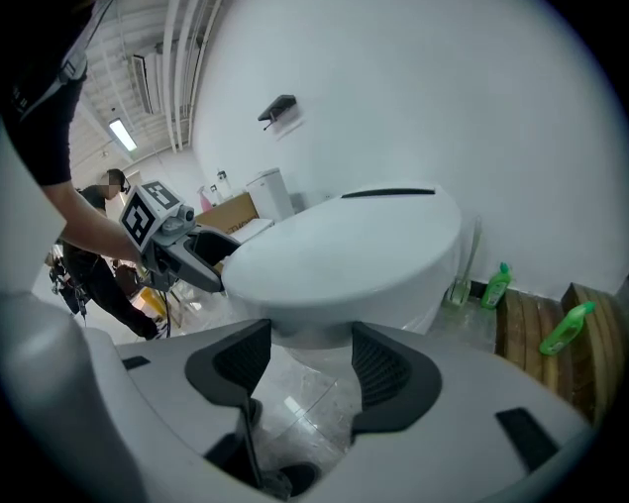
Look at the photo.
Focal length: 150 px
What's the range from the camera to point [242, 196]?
Estimated at 107.0 cm.
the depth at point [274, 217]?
Roughly 96.5 cm.
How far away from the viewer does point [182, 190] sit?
Point [182, 190] sits about 315.9 cm away.
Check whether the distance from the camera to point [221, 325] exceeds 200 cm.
No
